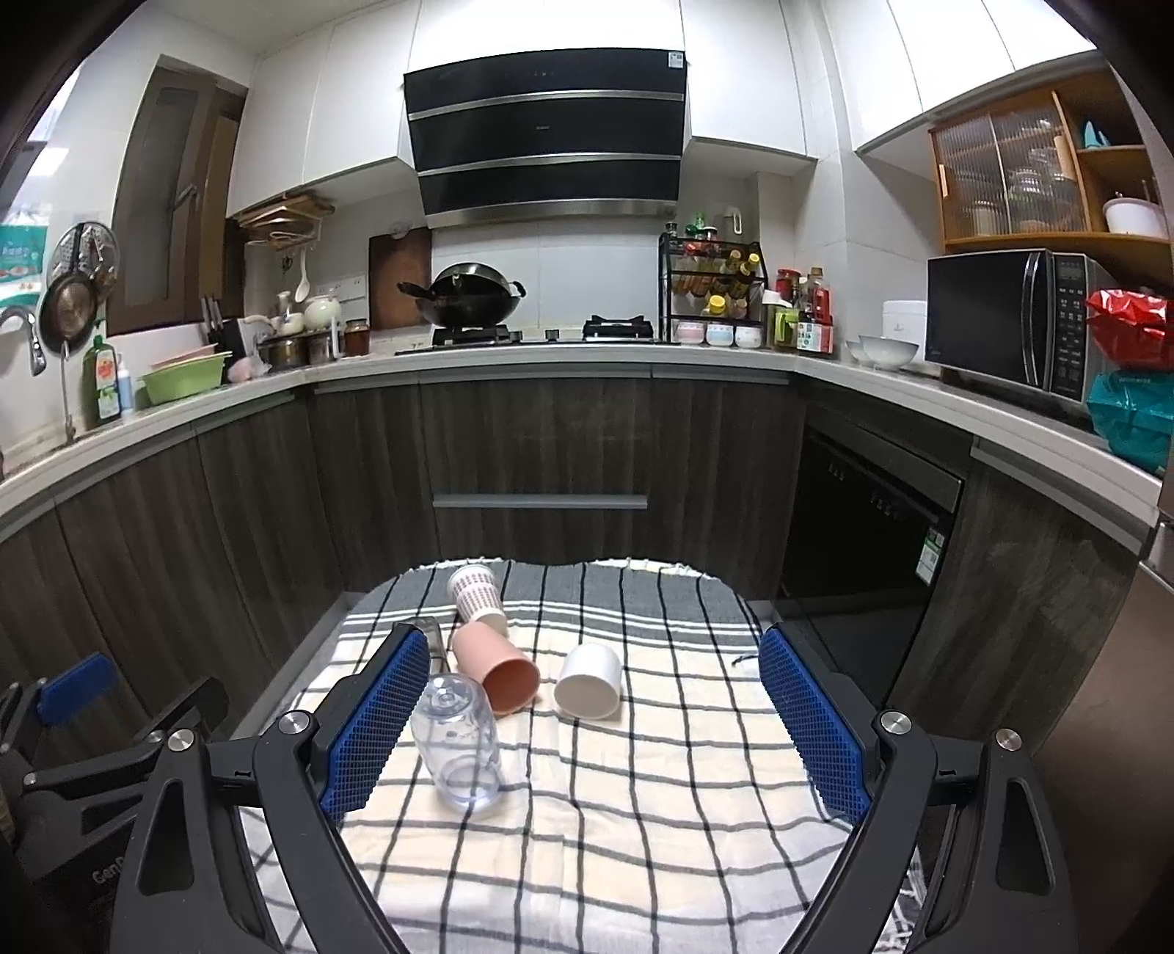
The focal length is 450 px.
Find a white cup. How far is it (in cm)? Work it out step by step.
Location: (588, 684)
Edge pixels: (558, 679), (620, 682)
Apparent size = √((620 - 558)² + (682 - 679)²) = 62 px
Actual size ≈ 6.3 cm
Distance = focal length · actual size / apparent size = 450 · 6.3 / 62 = 45.7 cm
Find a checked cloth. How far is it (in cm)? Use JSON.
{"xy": [666, 826], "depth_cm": 31.9}
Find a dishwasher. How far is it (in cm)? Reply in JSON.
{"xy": [874, 511], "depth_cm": 74.9}
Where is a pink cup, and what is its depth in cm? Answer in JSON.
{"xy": [486, 657], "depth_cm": 44.9}
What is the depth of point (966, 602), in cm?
47.2
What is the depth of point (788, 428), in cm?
111.3
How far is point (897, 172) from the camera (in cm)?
86.0
